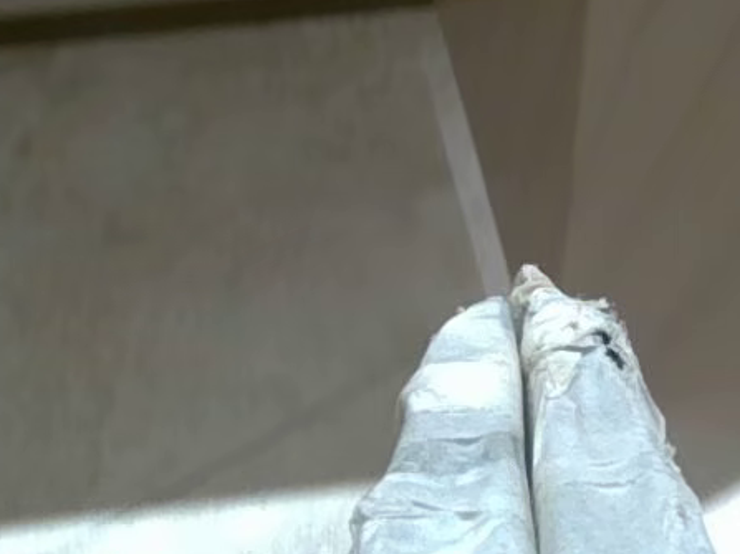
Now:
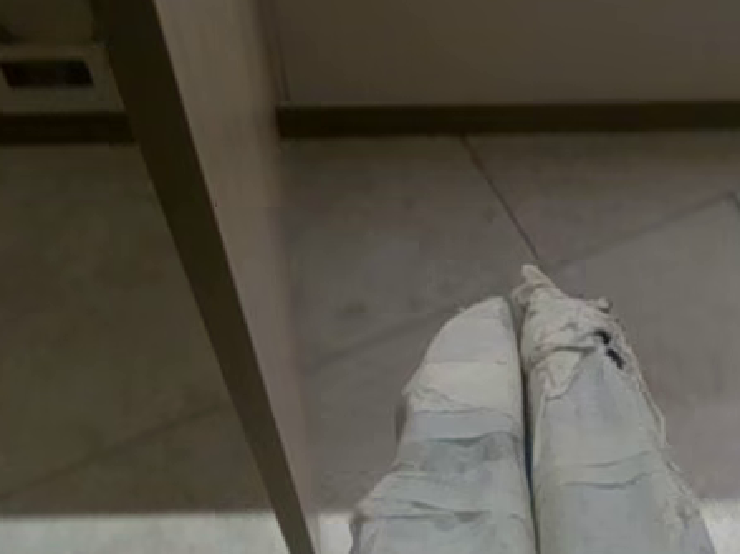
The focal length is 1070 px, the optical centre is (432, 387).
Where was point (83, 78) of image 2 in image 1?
out of view
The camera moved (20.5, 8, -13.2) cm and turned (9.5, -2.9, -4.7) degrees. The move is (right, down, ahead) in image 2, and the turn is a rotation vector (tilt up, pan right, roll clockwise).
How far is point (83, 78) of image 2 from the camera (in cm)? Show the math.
Same point in image 1: out of view, so can't triangulate
Depth ≈ 89.8 cm
